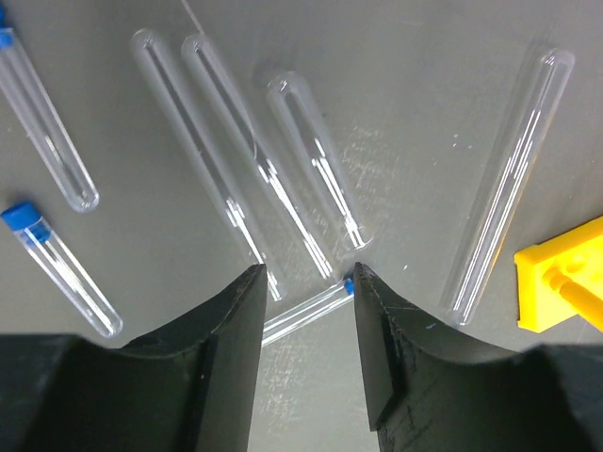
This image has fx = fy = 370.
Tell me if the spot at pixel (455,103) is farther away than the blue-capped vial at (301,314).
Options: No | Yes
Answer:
No
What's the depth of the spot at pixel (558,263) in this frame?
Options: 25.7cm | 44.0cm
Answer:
25.7cm
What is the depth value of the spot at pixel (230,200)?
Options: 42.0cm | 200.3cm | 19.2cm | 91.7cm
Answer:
19.2cm
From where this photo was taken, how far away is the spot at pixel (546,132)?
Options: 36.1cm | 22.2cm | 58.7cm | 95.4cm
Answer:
22.2cm
